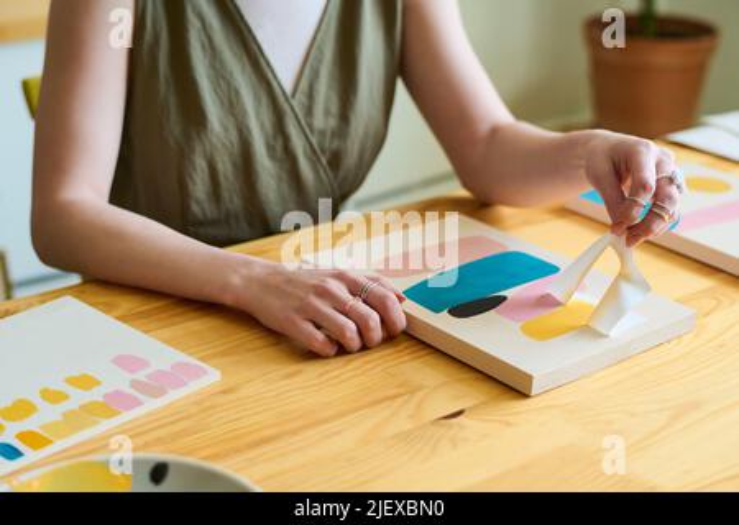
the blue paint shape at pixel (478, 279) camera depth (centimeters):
140.8
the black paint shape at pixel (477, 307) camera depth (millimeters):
1362
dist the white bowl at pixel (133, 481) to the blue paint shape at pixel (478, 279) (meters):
0.433
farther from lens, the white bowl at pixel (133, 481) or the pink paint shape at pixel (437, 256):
pink paint shape
